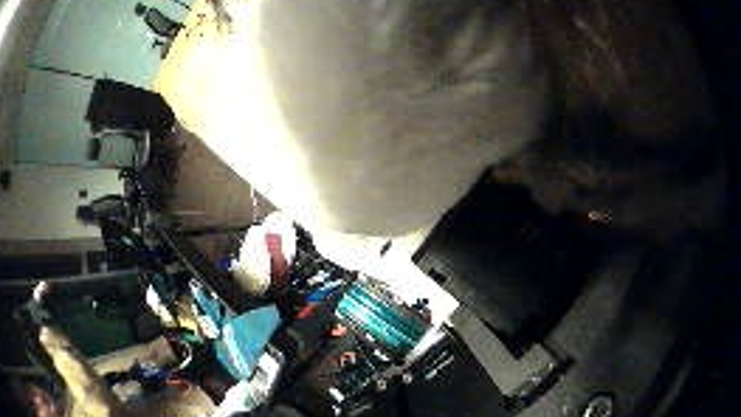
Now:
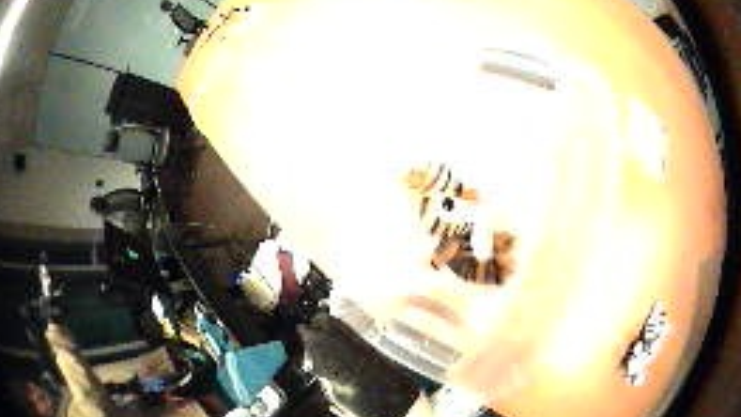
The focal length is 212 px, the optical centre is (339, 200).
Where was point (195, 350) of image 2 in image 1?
[193, 334]
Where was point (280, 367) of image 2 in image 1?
[276, 330]
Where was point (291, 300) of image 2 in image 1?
[282, 281]
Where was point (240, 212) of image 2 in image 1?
[225, 205]
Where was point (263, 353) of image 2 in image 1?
[258, 318]
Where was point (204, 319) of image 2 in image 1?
[199, 294]
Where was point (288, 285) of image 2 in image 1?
[278, 267]
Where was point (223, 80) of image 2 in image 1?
[204, 74]
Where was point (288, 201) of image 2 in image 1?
[272, 172]
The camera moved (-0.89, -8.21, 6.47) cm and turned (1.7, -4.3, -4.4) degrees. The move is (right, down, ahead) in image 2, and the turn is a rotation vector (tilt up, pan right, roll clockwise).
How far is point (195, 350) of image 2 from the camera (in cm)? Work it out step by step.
In image 1: (193, 334)
Lens distortion: too large to triangulate
Estimated depth: about 62.9 cm
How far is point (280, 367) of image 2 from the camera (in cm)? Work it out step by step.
In image 1: (276, 330)
Lens distortion: too large to triangulate
Estimated depth: about 45.8 cm
